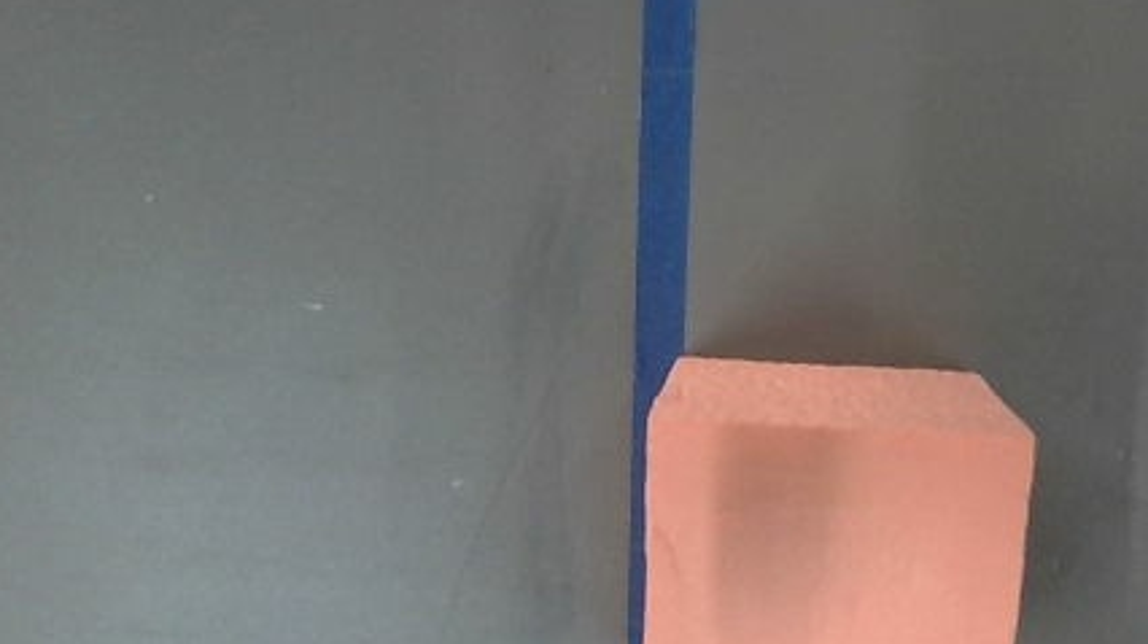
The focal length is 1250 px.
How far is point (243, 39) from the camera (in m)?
0.237
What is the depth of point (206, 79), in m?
0.239
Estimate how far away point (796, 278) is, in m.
0.242
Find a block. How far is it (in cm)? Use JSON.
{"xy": [836, 507], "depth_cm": 19.1}
